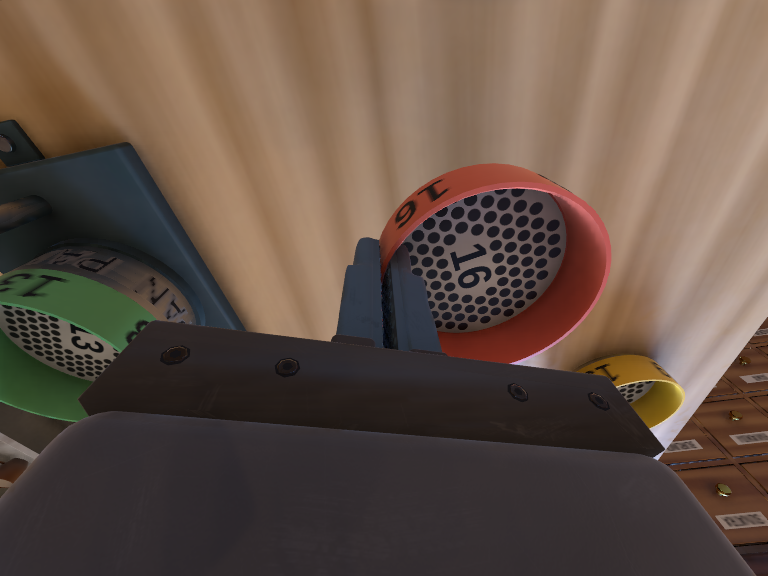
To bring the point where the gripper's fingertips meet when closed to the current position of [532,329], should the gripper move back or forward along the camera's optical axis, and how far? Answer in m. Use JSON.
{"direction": "forward", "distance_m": 0.021}

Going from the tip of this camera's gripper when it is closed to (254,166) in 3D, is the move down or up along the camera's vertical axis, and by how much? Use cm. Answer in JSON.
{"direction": "up", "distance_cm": 6.3}

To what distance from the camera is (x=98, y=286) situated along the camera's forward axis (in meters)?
0.174

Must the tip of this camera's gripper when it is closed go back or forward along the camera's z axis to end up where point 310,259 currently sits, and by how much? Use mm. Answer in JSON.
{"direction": "forward", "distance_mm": 77}

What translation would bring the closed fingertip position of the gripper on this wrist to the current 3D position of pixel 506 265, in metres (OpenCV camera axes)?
(0.071, 0.003, 0.012)

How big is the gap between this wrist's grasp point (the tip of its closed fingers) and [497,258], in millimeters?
66

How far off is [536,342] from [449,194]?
105mm

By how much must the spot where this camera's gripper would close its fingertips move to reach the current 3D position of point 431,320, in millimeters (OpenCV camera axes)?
(19, 27, -51)

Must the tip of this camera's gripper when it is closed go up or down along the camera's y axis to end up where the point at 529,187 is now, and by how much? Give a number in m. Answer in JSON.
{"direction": "up", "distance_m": 0.022}

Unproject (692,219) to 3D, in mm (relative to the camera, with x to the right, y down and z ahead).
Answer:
(233, -52, 219)

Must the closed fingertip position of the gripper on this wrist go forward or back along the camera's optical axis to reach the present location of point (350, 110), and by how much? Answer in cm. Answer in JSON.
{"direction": "forward", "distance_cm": 2.1}

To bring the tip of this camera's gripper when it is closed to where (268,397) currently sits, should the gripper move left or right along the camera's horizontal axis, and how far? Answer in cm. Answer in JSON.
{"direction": "left", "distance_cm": 1.9}

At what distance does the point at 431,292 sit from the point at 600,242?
8.4 centimetres

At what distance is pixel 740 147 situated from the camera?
0.191 meters

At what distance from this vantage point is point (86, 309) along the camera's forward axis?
0.162m

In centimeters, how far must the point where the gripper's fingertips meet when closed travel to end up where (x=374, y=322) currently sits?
6.4

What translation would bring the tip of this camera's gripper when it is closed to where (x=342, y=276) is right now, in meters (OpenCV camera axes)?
(-0.032, 0.007, 0.087)

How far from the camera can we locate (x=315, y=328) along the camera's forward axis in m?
0.271

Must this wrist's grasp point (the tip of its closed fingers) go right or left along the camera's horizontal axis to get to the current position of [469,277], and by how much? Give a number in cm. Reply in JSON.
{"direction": "right", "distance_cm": 5.2}

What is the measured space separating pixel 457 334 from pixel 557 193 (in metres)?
0.108
